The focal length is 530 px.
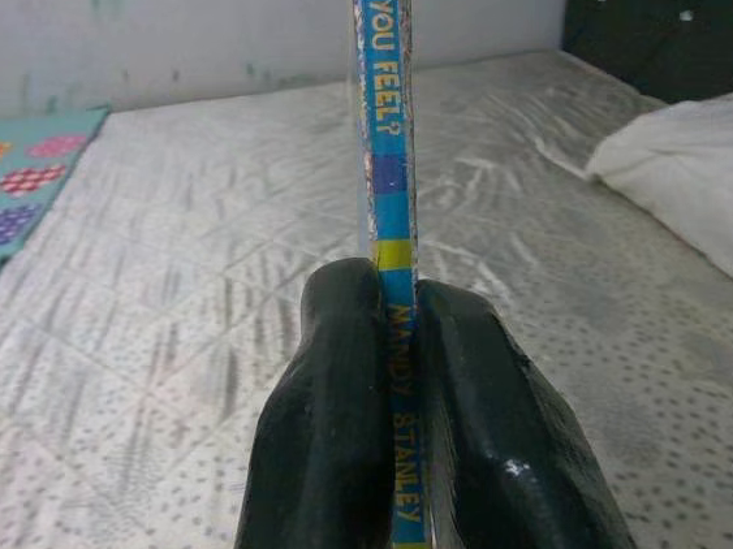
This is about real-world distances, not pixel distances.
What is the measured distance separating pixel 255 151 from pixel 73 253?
0.390 m

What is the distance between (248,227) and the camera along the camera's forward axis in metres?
0.800

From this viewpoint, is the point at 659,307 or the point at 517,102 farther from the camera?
the point at 517,102

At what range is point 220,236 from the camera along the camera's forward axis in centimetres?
78.5

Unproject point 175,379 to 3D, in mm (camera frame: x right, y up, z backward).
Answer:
(-204, -112, -565)

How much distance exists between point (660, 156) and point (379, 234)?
0.755 m

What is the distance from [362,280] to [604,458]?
451 mm

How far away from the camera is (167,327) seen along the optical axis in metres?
0.634

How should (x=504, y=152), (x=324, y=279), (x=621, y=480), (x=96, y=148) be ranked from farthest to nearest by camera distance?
1. (x=96, y=148)
2. (x=504, y=152)
3. (x=621, y=480)
4. (x=324, y=279)

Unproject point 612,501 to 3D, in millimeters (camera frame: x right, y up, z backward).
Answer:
(28, -26, -62)

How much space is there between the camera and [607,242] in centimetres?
71.5

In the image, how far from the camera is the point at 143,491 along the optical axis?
0.464m

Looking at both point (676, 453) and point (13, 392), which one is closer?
point (676, 453)

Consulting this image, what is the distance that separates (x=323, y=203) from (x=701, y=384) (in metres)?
0.556

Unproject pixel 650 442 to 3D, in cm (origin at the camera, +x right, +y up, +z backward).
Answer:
(24.8, -14.7, -46.5)

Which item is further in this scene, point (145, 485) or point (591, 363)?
point (591, 363)

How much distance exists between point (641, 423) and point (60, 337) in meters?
0.639

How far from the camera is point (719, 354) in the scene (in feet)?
1.784

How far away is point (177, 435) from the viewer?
50.9 cm

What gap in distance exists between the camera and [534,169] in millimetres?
892

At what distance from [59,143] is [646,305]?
1.152m

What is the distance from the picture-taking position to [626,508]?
42.2cm

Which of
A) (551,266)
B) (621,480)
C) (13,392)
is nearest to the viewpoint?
(621,480)
